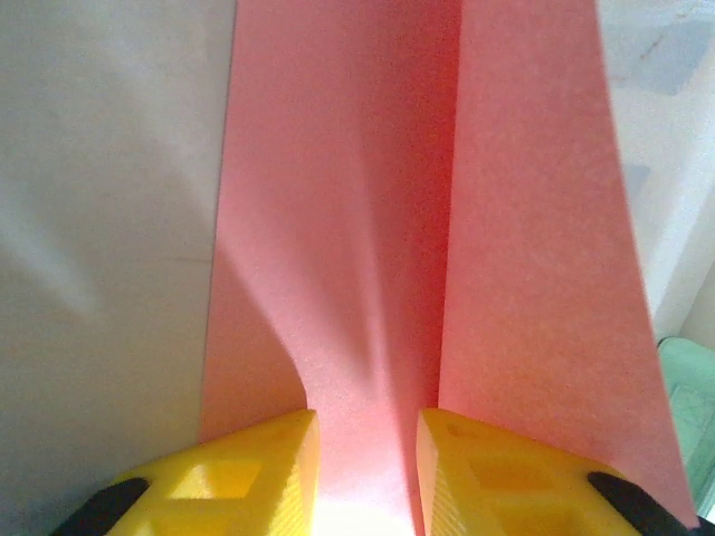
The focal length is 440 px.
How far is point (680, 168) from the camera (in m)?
0.24
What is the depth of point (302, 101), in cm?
6.4
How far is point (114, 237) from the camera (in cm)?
5.3
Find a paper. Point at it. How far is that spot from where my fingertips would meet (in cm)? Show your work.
Where the fingertips would meet: pixel (365, 430), depth ≈ 9.4 cm
Paper: pixel (525, 223), depth ≈ 8.1 cm
Forward = object depth − fingertip depth = 8.1 − 9.4 = -1.3 cm
Right of the fingertips ≈ 2.9 cm
Down from the fingertips ≈ -4.3 cm
Distance = √(forward² + right² + down²) = √((-1.3)² + 2.9² + (-4.3)²) = 5.3 cm
